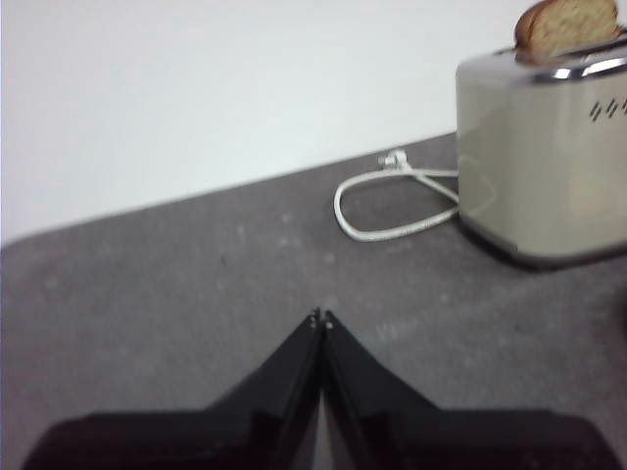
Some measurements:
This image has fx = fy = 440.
Comparing the surface at (215, 353) and the surface at (130, 314), the smaller distance from the camera belongs to the surface at (215, 353).
Going straight from the surface at (554, 135) to the toaster at (544, 158) covers 19 mm.
The camera is separated from the surface at (311, 335) by 112 mm.
